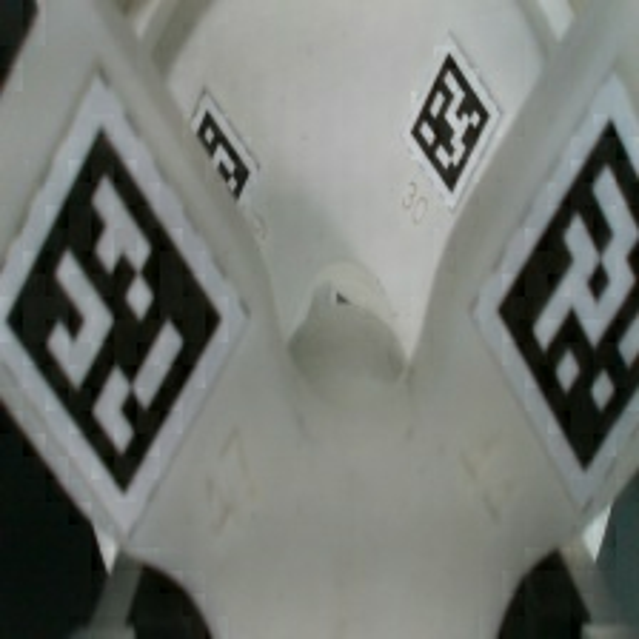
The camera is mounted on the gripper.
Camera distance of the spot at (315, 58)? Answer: Approximately 16.3 cm.
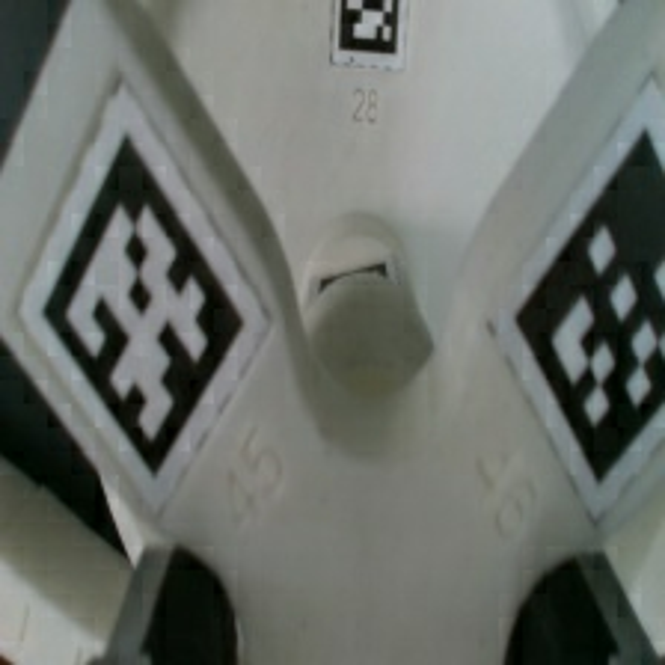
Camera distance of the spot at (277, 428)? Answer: Approximately 6.5 cm.
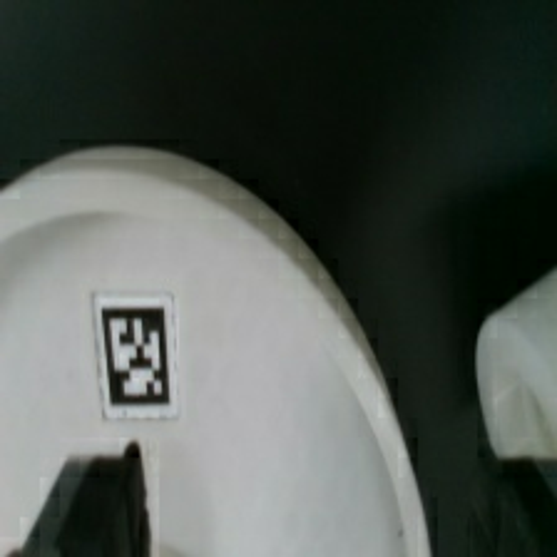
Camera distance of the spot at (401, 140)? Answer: Approximately 12.0 cm.
